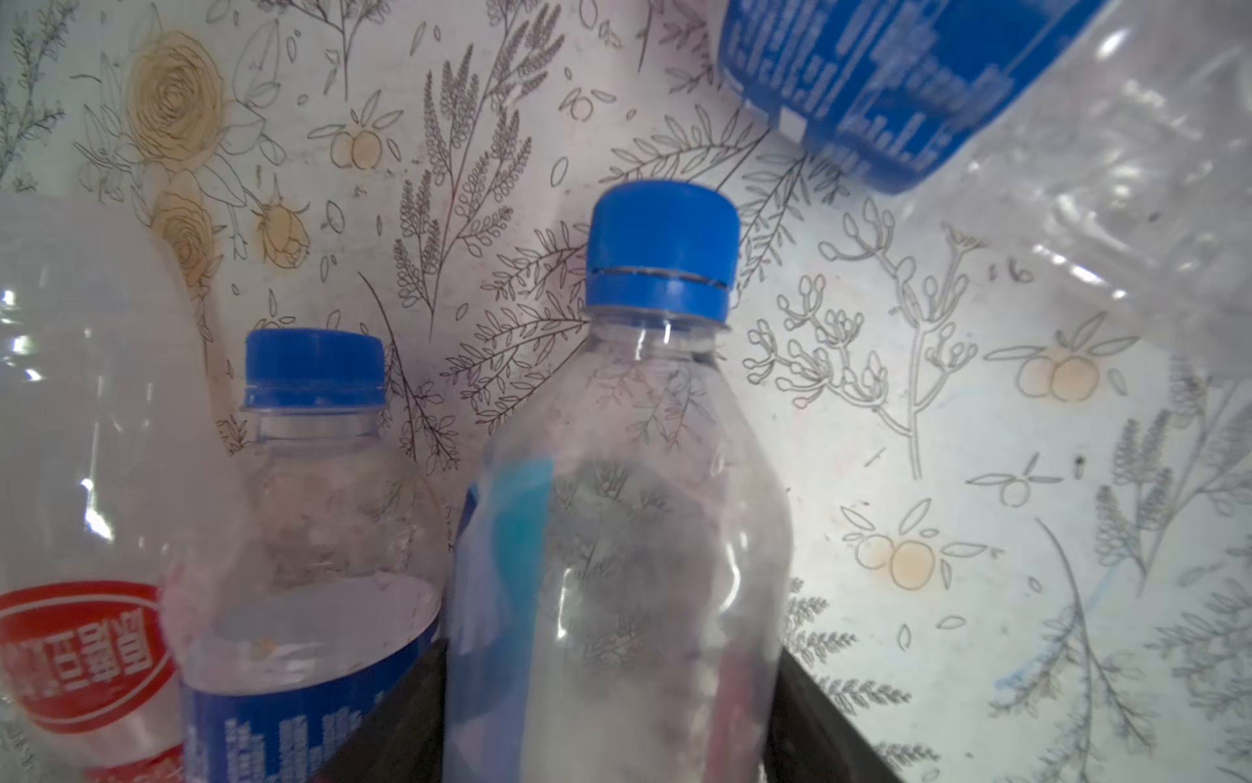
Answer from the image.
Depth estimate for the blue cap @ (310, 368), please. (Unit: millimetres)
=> About 102 millimetres
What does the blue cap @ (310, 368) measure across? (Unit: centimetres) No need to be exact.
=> About 2 centimetres
